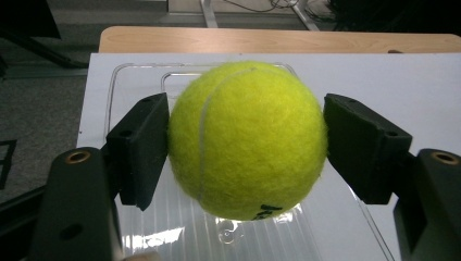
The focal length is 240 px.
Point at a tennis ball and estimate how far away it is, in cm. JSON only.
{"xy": [247, 127], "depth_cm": 8.1}
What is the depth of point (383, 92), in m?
0.35
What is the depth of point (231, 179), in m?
0.09
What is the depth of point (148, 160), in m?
0.08
